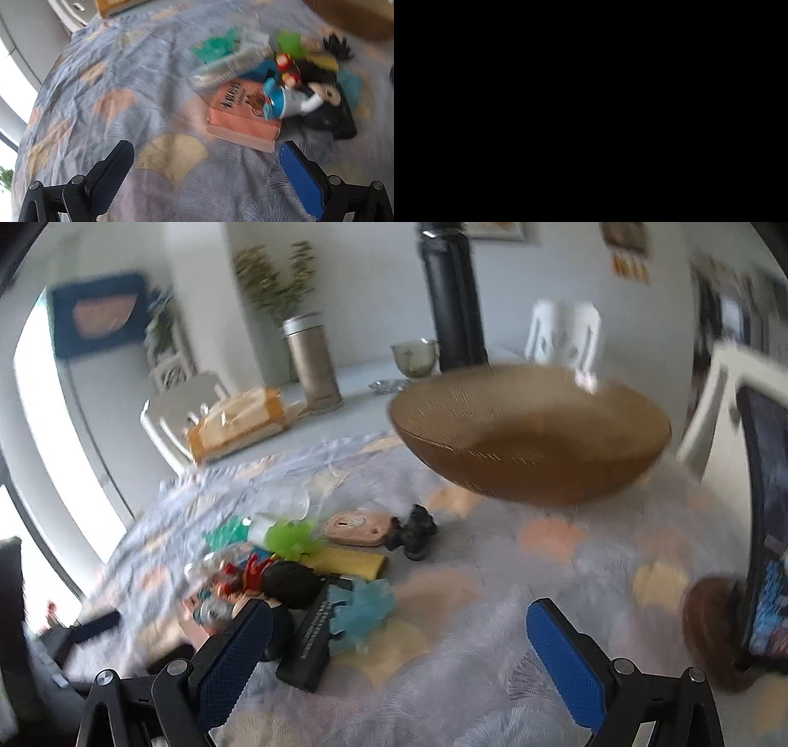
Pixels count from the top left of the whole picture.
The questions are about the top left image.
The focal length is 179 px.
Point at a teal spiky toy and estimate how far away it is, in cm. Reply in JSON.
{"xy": [216, 45], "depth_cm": 17.6}
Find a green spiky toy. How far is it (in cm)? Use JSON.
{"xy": [290, 43], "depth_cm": 15.4}
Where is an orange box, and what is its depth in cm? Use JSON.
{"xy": [242, 121], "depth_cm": 12.5}
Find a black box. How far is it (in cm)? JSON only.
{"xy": [344, 121], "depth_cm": 11.7}
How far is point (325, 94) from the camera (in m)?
0.108
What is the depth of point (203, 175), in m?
0.119
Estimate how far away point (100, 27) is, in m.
0.317
